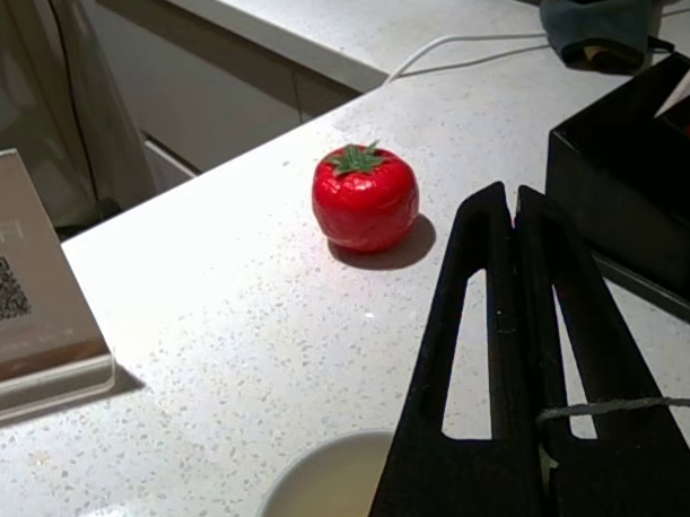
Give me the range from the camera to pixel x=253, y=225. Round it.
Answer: Roughly 59 centimeters
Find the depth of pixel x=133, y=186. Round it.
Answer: Roughly 171 centimeters
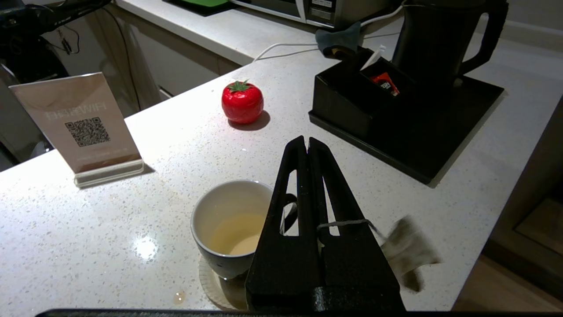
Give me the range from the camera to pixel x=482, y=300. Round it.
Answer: Roughly 103 centimeters
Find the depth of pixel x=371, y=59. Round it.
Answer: Roughly 54 centimeters
